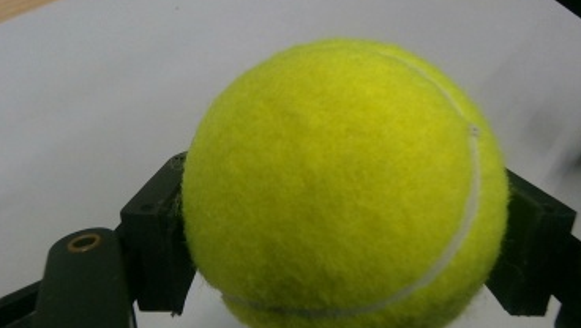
1. is the camera less than 60 cm away from the point at column 517, row 29
Yes
2. is the camera less than 20 cm away from the point at column 73, row 260
Yes
3. is the camera less than 60 cm away from the point at column 575, row 152
Yes
4. is the camera less than 10 cm away from the point at column 130, row 52
No
5. is the camera less than 50 cm away from the point at column 188, row 142
Yes
6. is the camera less than 10 cm away from the point at column 29, row 16
No
7. What's the camera's distance to the point at column 19, row 96? Round it.
22 cm
8. dist the point at column 29, row 16 to the point at column 130, row 52? Round it.
7 cm
